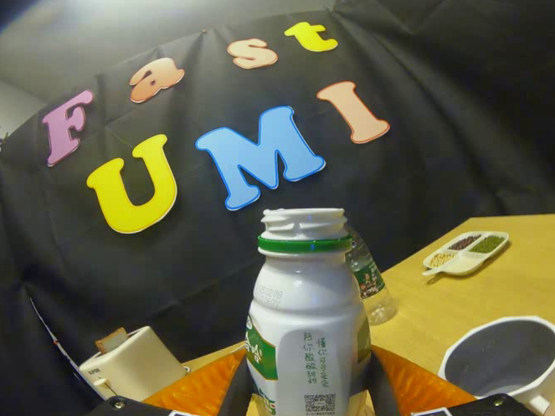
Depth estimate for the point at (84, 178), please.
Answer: 0.686 metres
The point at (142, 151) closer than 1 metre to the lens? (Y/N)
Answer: Y
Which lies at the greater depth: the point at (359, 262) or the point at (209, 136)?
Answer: the point at (209, 136)
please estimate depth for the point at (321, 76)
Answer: 0.737 metres
